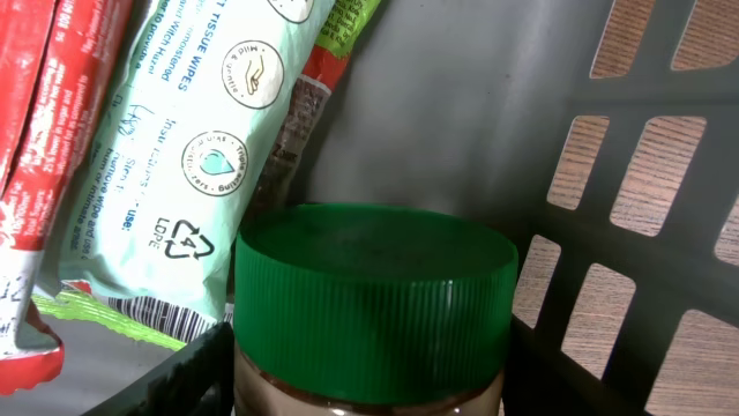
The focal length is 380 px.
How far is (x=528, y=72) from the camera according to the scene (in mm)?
139

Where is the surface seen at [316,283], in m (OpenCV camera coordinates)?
(-0.009, 0.013, 0.065)

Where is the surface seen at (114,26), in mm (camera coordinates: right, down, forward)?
(-54, -39, 78)

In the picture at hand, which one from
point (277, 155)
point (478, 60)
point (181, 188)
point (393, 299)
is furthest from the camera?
point (478, 60)

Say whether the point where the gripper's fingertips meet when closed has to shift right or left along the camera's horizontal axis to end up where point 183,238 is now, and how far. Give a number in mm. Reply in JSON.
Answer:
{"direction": "left", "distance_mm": 43}

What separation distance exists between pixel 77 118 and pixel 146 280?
1.52 inches

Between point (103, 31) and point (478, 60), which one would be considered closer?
point (103, 31)

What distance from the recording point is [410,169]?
5.60 inches

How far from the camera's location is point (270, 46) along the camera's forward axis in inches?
3.34

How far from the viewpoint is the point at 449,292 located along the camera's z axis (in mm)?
66

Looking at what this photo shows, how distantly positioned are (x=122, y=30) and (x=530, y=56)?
128 mm

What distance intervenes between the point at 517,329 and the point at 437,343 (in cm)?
2.9

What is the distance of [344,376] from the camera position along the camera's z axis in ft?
0.214

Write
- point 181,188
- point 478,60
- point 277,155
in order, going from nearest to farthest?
1. point 181,188
2. point 277,155
3. point 478,60

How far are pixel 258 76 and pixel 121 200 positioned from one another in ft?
0.140

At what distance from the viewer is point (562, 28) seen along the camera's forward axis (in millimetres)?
137

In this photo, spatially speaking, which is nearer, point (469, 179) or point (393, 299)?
point (393, 299)

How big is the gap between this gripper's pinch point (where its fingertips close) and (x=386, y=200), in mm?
61

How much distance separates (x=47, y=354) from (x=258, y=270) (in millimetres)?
63

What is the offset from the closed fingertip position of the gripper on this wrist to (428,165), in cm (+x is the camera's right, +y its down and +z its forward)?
(2.3, -5.0, 4.7)

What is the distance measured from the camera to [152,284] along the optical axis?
0.089m

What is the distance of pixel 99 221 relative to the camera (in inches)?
3.43

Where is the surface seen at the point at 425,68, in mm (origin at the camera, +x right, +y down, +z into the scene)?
(20, -50, 134)

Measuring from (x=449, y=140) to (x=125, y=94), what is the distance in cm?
10.3

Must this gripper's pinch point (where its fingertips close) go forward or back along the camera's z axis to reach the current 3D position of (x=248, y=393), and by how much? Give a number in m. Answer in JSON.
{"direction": "back", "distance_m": 0.020}

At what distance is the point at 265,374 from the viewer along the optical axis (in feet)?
0.236

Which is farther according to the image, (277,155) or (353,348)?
(277,155)
